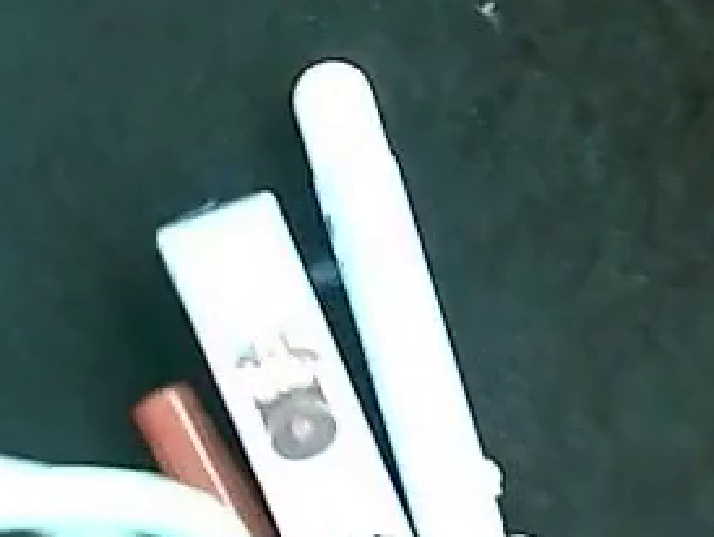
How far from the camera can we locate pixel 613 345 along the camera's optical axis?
0.195 metres

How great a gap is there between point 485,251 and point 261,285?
1.59 inches

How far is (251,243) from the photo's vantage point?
174 millimetres

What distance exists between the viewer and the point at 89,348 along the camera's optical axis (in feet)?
0.606

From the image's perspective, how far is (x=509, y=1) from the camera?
196 millimetres

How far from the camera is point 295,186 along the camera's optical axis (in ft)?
0.629

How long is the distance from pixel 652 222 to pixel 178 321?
8.0cm

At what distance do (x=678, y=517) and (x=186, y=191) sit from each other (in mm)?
97

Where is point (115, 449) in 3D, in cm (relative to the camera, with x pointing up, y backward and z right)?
(-2.8, -18.3, -3.7)

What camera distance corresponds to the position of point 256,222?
0.175 m

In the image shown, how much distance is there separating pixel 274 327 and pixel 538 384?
4.7 cm

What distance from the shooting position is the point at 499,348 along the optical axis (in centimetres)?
19.3

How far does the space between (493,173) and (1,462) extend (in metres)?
0.089

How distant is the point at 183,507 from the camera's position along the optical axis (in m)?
0.176

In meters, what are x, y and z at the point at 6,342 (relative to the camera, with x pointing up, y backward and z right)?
(-0.011, -0.183, -0.052)

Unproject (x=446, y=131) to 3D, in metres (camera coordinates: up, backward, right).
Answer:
(0.022, -0.194, 0.015)

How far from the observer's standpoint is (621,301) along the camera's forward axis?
0.195 m
